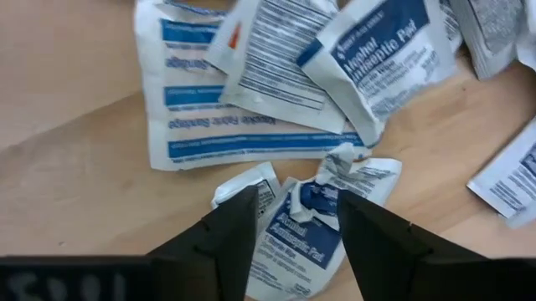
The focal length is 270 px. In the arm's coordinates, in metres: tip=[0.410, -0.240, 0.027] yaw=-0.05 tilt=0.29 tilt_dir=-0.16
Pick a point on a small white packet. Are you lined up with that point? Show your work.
Small white packet: pixel (260, 176)
Spot straight below the gripper: (291, 194)
Offset right in the image: about -0.012 m
Offset up in the image: about 0.009 m
Image right, in the arm's axes = (cos(yaw), sin(yaw)) = (cos(-0.05), sin(-0.05)) = (0.999, -0.050)
Image up, in the arm's axes = (-sin(yaw), cos(yaw)) = (0.050, 0.999)
Move = offset right * image right + offset up * image up = -0.012 * (0.999, -0.050) + 0.009 * (0.050, 0.999) = (-0.012, 0.010) m
New position = tip + move = (0.410, -0.240) + (-0.012, 0.010) = (0.398, -0.230) m
Distance to move = sqrt((-0.012)^2 + 0.010^2) = 0.016 m
Lined up (within 0.02 m)? 0.016 < 0.02, so yes
